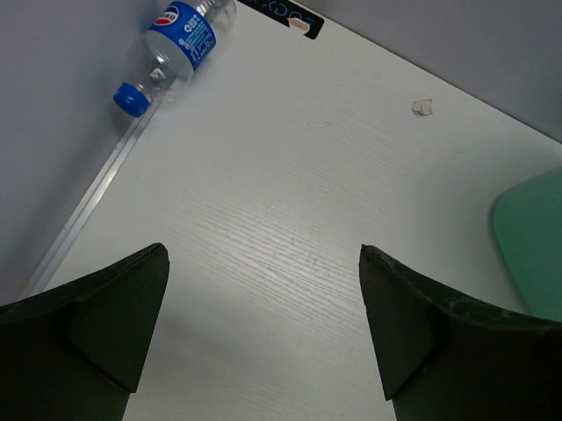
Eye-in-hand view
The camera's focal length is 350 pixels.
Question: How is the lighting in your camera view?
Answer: The lighting is rather dim, with dark areas around the gripper's fingers.

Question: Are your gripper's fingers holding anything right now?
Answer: No, nothing.

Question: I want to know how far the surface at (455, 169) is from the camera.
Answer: 402 millimetres.

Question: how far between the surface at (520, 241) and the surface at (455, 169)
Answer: 103 millimetres.

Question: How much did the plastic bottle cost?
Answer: I can't tell from the photo.

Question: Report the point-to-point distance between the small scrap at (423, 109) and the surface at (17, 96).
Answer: 400 millimetres.

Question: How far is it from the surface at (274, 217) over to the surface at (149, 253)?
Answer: 235 millimetres.

